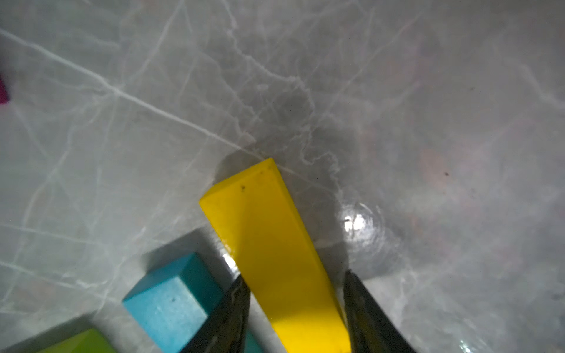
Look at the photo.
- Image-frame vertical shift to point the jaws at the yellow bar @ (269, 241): up
